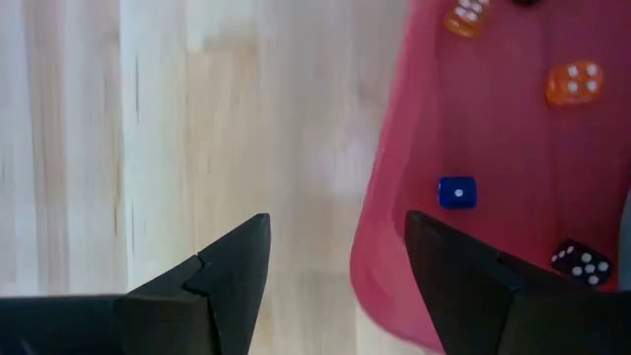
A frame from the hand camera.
As pictured, is the small black die at column 579, row 261 to the right or the left of the gripper fingers? -> right
If the gripper moves 9cm forward, will its fingertips overshoot the orange die at column 575, row 78? -> yes
Does a move to the right take the gripper away from the small blue die at column 456, row 187? -> no
Hey, are your fingertips off to the left of the orange die at column 575, row 78? -> yes
